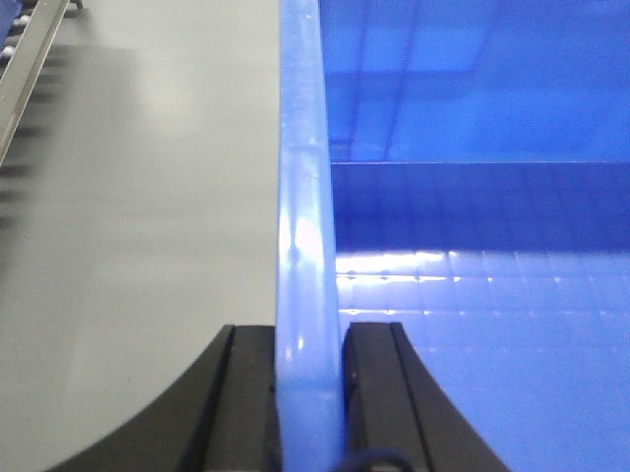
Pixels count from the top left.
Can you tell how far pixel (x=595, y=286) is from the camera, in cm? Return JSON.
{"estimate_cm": 29.7}

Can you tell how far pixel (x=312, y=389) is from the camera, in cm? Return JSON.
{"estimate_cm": 9.6}

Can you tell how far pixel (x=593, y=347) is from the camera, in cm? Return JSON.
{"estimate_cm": 27.6}

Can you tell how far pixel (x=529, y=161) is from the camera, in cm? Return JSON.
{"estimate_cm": 32.9}

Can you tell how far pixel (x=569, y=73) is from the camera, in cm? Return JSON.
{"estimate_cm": 28.5}

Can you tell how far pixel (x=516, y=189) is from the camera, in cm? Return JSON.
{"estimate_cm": 31.7}

